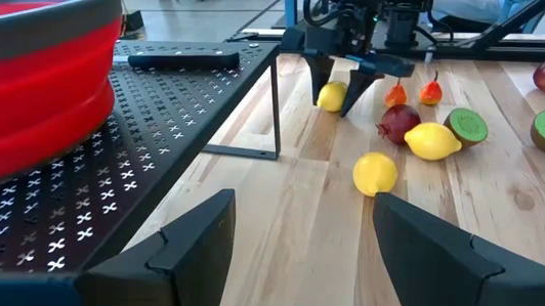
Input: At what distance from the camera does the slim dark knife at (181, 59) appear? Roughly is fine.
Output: It's roughly 298 millimeters from the lens.
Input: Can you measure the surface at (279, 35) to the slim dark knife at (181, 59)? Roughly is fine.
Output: Best guess: 520 millimeters.
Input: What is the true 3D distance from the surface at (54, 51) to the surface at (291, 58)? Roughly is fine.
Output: I'd say 581 millimeters.
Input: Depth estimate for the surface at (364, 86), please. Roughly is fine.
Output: 453 millimeters.
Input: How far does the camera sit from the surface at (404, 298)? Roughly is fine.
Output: I'd say 87 millimeters.
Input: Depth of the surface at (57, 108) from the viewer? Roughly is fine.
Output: Approximately 170 millimeters.
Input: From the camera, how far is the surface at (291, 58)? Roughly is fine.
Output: Somewhere near 693 millimeters.
